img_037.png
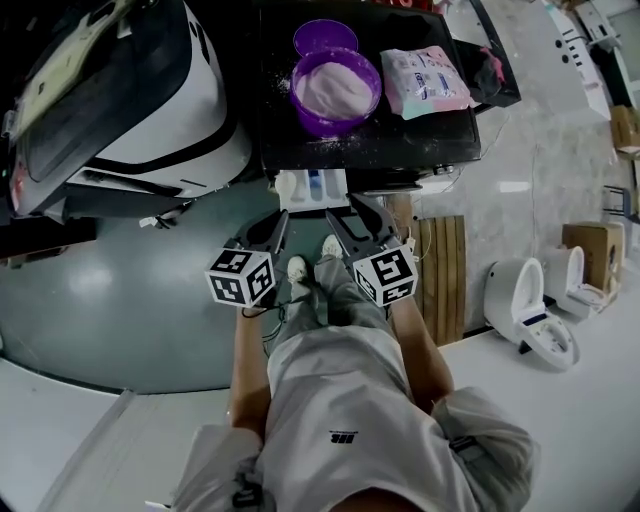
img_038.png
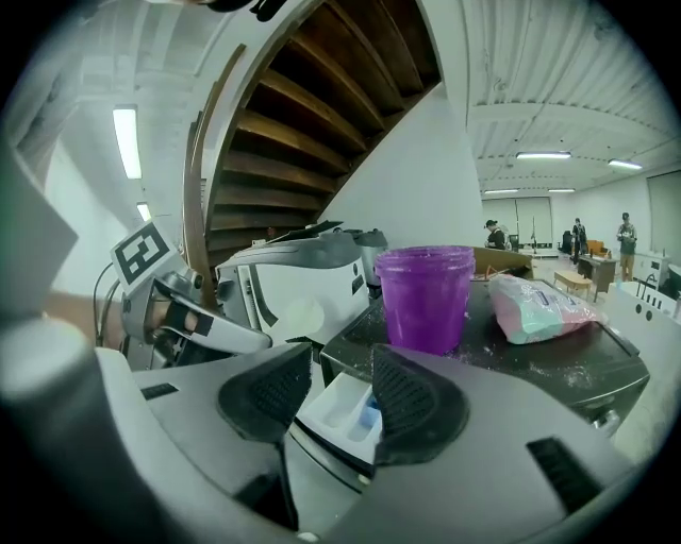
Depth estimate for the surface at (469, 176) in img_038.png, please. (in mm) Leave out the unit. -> 1084
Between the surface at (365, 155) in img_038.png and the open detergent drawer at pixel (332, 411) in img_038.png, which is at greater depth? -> surface at (365, 155) in img_038.png
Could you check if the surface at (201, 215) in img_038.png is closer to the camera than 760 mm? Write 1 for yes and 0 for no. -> 0
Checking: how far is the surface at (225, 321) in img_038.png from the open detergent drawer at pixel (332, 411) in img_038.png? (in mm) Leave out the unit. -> 249
